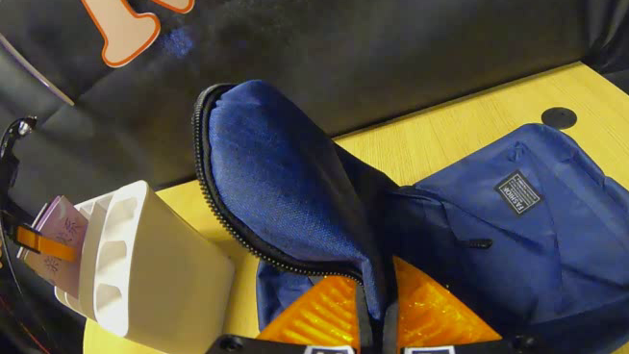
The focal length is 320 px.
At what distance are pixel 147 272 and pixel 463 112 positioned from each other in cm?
49.2

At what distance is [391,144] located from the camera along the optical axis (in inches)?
17.86

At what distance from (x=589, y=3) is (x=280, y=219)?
0.515 m

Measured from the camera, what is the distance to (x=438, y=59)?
1.234 feet

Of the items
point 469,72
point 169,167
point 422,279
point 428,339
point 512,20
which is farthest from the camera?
point 169,167

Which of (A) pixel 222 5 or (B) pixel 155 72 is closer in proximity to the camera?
(A) pixel 222 5

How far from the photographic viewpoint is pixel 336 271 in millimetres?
117

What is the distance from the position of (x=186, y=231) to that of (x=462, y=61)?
18.32 inches

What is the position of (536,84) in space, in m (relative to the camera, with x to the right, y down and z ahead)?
(0.335, -0.155, 0.358)

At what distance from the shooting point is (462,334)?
7.8cm

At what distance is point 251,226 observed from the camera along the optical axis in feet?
0.375

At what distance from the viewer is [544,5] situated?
26.9cm

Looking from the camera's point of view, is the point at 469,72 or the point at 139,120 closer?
the point at 469,72

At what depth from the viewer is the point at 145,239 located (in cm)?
30.5

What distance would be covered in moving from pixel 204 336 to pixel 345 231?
1.076 ft

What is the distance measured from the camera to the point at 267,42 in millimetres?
380

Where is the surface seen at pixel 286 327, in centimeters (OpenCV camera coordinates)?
(-1.2, 5.7, 9.2)

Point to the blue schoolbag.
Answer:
(540, 241)
